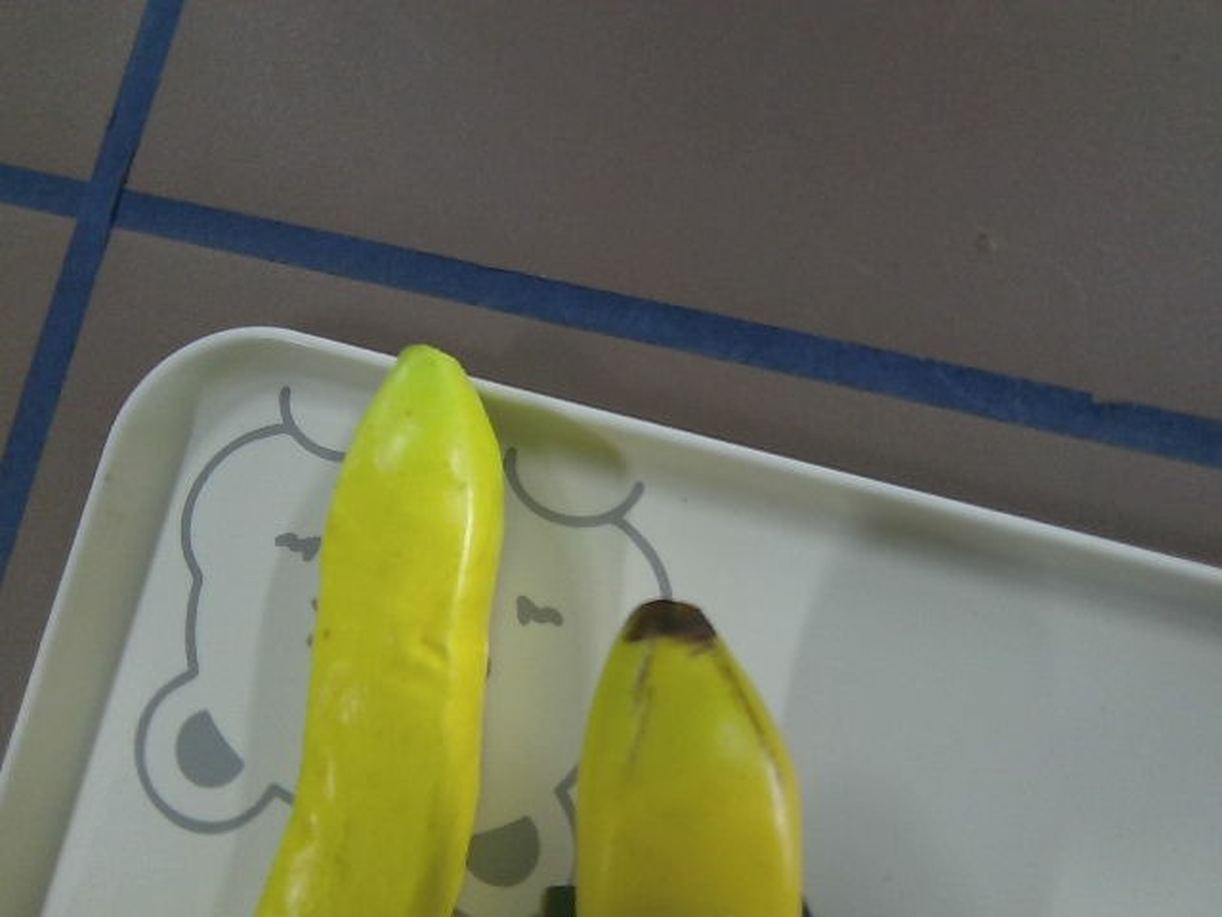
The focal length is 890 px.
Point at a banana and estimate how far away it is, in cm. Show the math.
Location: (375, 839)
Edges: (315, 626), (486, 656)
Apparent span = √((486 − 315)² + (656 − 626)²) = 174 px
Real span ≈ 3.2 cm
Depth = focal length × real span ÷ apparent span = 890 × 3.2 ÷ 174 = 16.4 cm
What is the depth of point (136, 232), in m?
0.215
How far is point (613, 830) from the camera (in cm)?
12.7
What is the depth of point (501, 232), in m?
0.204
